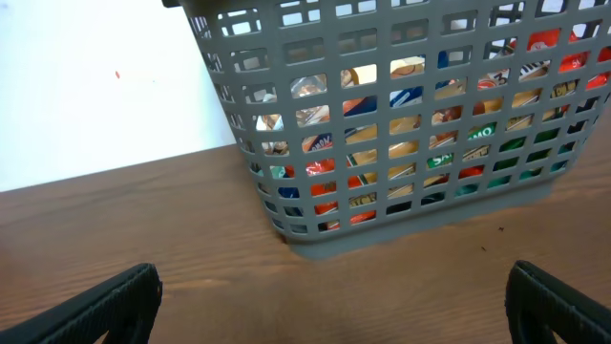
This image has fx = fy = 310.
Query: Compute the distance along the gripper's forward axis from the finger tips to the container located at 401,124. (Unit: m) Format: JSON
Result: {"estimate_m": 0.174}
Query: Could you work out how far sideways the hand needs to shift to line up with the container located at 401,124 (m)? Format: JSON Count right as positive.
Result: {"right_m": 0.077}
